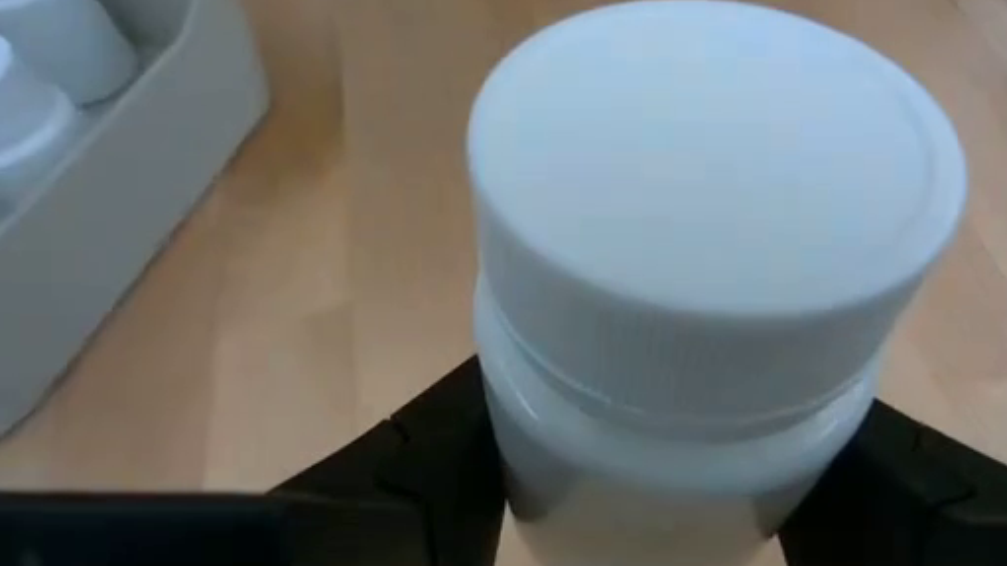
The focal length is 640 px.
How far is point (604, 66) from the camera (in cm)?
6.2
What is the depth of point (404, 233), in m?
0.240
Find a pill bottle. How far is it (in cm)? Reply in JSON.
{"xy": [710, 255], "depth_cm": 4.9}
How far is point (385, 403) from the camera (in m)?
0.205
